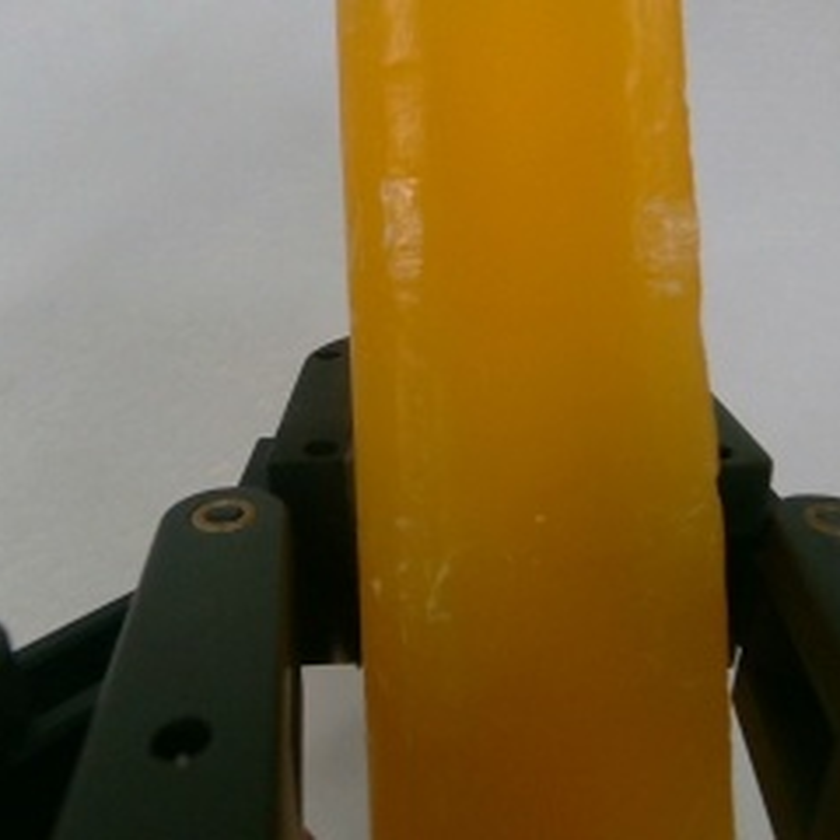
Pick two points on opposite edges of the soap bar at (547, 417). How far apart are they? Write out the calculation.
Actual span: about 3.5 cm
Edges: (354, 425), (708, 411)
Apparent span = sqrt((708 - 354)^2 + (425 - 411)^2) = 354 px
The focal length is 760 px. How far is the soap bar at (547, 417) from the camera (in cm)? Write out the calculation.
Distance = focal length * actual span / apparent span = 760 * 3.5 / 354 = 7.5 cm
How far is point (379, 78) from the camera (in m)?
0.076
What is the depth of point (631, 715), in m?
0.071
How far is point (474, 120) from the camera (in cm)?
7.5
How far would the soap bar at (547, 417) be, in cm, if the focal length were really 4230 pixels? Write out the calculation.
Distance = focal length * actual span / apparent span = 4230 * 3.5 / 354 = 41.8 cm
